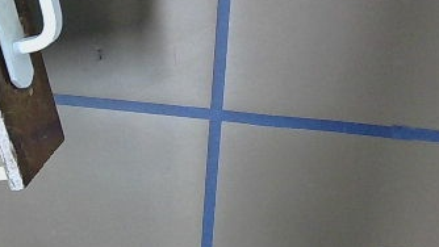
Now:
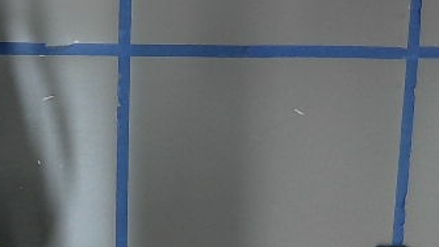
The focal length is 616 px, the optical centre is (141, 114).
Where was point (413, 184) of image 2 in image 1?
out of view
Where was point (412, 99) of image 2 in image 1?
out of view
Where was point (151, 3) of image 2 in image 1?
out of view
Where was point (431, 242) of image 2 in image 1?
out of view
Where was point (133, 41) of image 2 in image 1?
out of view
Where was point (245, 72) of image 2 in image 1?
out of view
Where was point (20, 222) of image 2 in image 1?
out of view
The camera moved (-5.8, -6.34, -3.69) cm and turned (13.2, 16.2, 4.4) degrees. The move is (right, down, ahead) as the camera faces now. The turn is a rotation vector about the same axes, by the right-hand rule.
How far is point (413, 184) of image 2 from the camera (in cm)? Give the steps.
Match in image 1: out of view, so can't triangulate
Estimated depth ~ 52.1 cm
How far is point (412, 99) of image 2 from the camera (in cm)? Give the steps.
Match in image 1: out of view, so can't triangulate
Estimated depth ~ 51.1 cm
